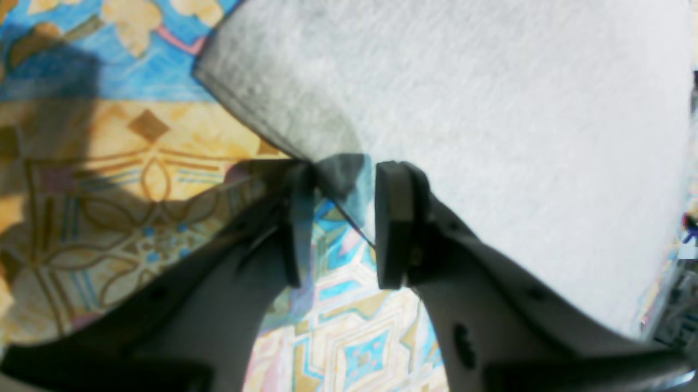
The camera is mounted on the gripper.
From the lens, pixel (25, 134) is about 0.07 meters away.
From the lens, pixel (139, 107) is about 0.08 meters away.
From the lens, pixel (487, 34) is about 0.14 meters away.
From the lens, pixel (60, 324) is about 0.08 meters away.
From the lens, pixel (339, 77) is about 0.10 meters away.
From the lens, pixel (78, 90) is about 0.07 meters away.
